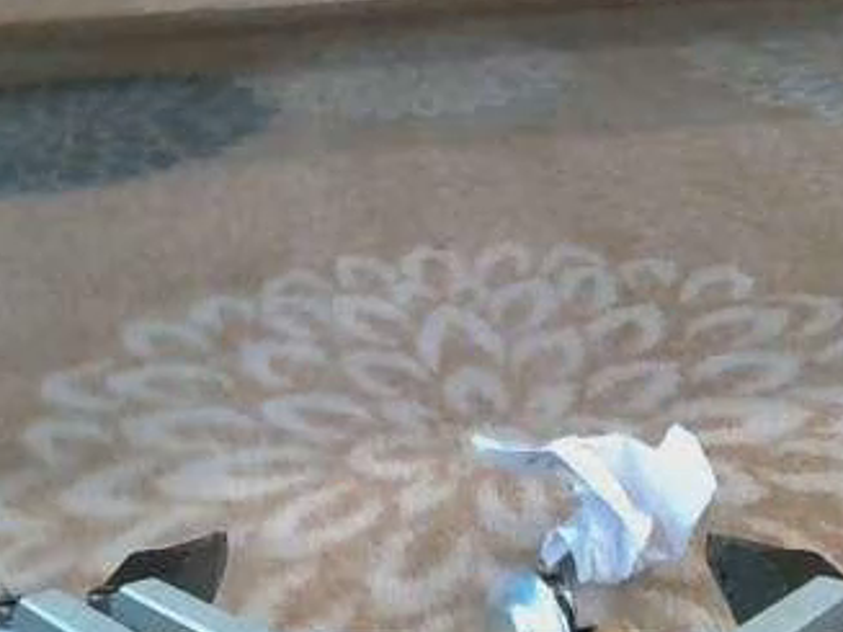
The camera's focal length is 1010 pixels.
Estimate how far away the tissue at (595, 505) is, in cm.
35.0
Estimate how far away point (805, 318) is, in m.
0.532
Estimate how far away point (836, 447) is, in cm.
42.9
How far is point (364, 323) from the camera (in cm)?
54.6
